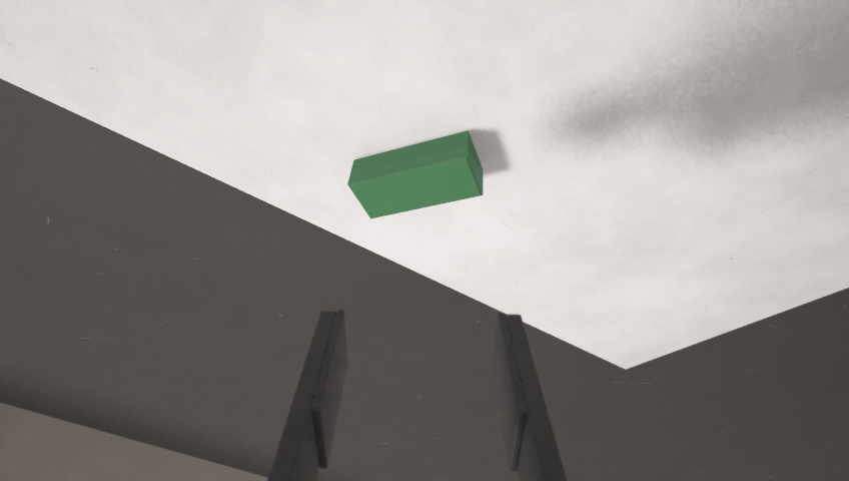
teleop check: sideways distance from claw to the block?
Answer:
0.2 centimetres to the left.
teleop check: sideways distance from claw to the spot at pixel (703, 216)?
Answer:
13.4 centimetres to the right.
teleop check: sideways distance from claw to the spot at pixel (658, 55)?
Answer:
8.3 centimetres to the right.
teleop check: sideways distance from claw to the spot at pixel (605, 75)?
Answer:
6.7 centimetres to the right.
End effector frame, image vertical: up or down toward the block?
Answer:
Up.
